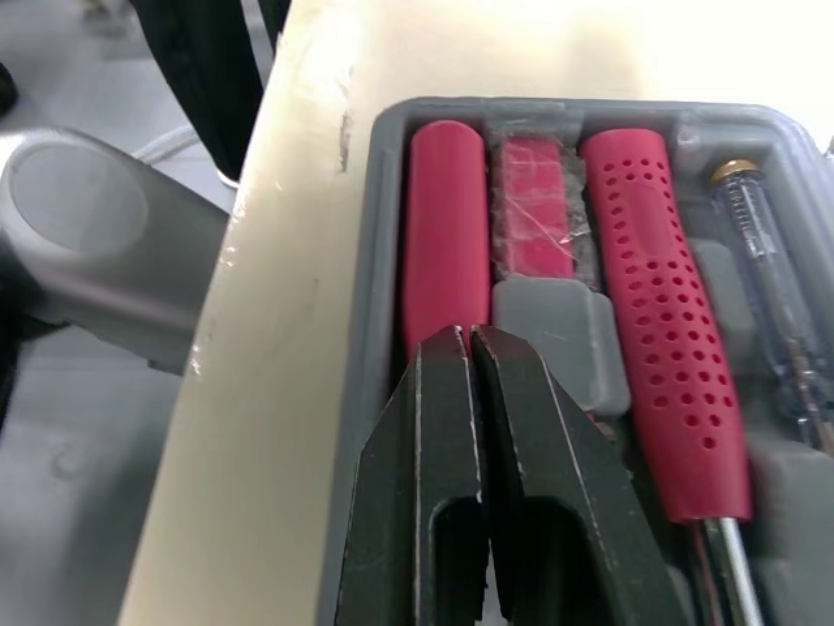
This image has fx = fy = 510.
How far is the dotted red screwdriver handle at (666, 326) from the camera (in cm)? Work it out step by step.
True size ≈ 2.0 cm
Endpoints: (619, 336), (713, 317)
Size in the image = √((713 - 619)² + (336 - 317)²) = 96 px
Distance from the camera = focal length × true size / size in the image = 510 × 2.0 / 96 = 10.6 cm
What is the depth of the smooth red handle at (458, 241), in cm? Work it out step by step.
True size ≈ 2.0 cm
Endpoints: (405, 241), (489, 241)
Size in the image = 489 - 405 = 84 px
Distance from the camera = focal length × true size / size in the image = 510 × 2.0 / 84 = 12.1 cm
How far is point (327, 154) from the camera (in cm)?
15.8
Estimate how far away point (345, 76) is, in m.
0.176
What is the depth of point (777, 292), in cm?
11.6
